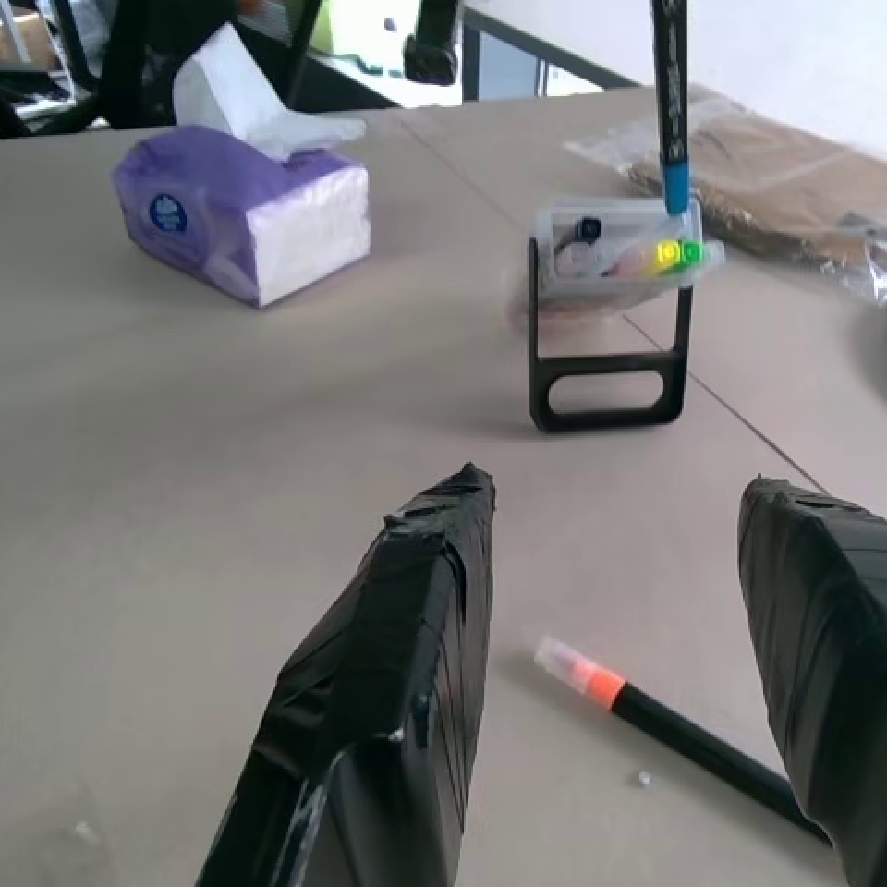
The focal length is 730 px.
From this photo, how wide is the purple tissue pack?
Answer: 7.3cm.
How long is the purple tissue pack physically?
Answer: 13.4cm.
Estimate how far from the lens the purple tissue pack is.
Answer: 35.5cm.
